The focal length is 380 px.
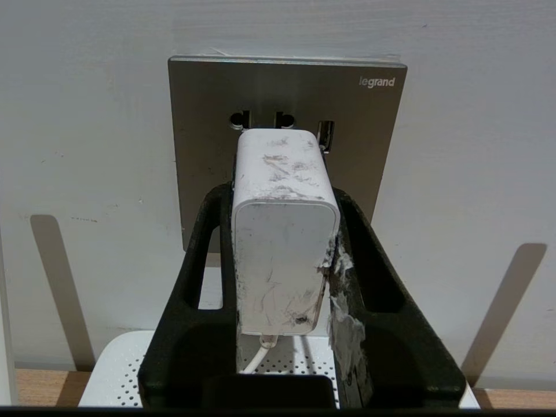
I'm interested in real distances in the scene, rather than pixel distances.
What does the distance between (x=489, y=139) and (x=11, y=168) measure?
21.8 cm

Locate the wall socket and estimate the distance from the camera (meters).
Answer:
[198, 127], 0.153 meters

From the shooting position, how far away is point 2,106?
0.504 ft

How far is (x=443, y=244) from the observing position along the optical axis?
0.658 feet

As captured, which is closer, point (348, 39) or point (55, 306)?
point (348, 39)

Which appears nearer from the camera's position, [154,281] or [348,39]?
[348,39]

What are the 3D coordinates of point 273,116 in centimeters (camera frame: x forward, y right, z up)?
(15.3, -0.2, 3.7)

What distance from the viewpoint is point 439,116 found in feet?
0.549

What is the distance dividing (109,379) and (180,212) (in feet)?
0.363

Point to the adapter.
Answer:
[283, 231]

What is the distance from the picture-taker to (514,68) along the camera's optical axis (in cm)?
16.0

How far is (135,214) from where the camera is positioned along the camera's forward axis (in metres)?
0.183

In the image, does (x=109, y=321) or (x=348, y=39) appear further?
(x=109, y=321)

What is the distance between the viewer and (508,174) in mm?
183

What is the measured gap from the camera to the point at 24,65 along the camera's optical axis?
14.6 centimetres

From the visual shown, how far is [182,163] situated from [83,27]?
6.5 cm

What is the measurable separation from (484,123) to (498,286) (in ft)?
0.319

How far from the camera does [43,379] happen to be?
0.753 ft

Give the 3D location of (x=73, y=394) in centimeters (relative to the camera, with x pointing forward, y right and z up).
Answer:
(22.3, -12.7, -11.6)
